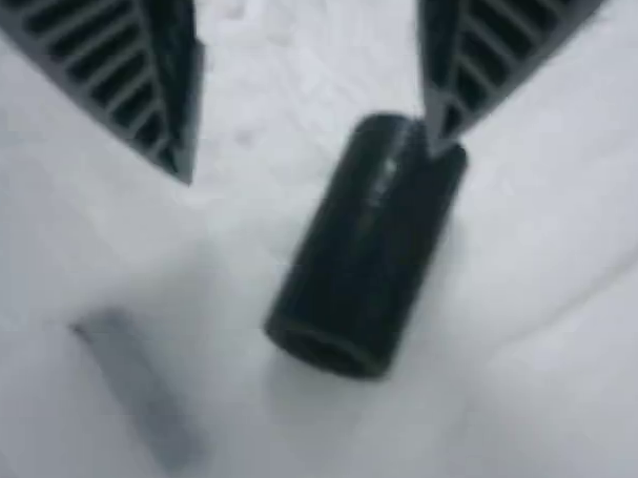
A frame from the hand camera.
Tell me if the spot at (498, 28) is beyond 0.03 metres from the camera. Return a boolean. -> true
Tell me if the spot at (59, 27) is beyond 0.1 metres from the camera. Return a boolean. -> false
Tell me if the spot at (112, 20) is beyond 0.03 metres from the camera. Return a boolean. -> true
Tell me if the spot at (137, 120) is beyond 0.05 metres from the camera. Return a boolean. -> true
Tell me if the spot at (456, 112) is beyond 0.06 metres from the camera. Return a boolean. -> true
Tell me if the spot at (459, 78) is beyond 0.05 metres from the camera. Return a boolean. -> true
